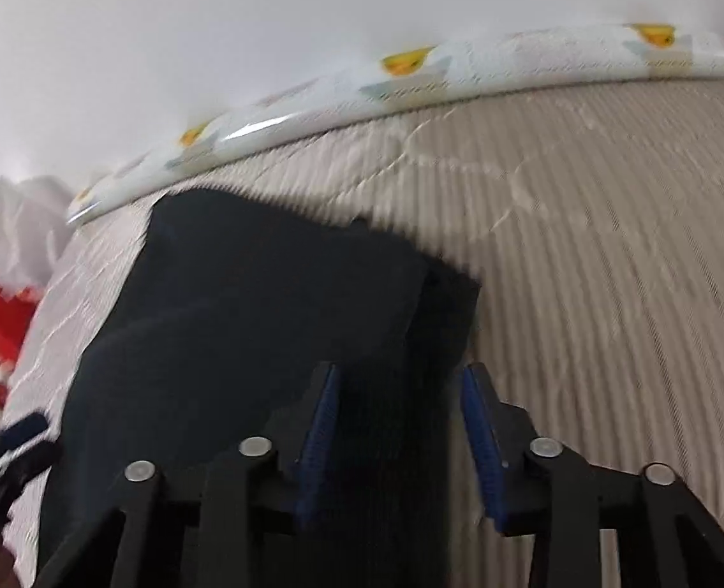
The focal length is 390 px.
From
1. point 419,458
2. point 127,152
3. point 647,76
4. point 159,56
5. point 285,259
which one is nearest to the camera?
point 419,458

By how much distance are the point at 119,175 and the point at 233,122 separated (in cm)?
20.6

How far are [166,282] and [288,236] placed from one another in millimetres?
95

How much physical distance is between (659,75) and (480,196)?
0.23 m

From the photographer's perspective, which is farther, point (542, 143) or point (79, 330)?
point (79, 330)

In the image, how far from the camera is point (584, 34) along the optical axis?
0.850ft

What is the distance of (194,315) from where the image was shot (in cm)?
20.1

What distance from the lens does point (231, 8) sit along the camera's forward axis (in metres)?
0.29

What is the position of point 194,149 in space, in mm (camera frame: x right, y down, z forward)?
(-188, -154, 383)

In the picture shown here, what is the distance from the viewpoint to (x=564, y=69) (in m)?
0.27

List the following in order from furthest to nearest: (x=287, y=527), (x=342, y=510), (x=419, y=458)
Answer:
(x=419, y=458), (x=342, y=510), (x=287, y=527)

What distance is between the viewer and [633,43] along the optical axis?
0.24 m

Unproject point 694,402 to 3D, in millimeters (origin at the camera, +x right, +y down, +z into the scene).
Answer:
(159, 57, 134)

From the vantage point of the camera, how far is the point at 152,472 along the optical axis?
7.3cm

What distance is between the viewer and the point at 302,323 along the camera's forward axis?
17.9 centimetres

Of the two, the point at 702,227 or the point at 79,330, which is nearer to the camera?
the point at 702,227

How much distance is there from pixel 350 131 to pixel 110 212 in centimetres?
37.4

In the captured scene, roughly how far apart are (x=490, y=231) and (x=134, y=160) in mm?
463

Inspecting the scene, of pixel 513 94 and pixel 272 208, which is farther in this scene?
pixel 513 94

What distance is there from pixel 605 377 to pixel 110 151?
600 mm

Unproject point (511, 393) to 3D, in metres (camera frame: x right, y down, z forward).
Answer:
(0.072, 0.050, 0.176)

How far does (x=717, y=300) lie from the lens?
15.1cm

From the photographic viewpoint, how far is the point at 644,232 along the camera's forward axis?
0.627ft
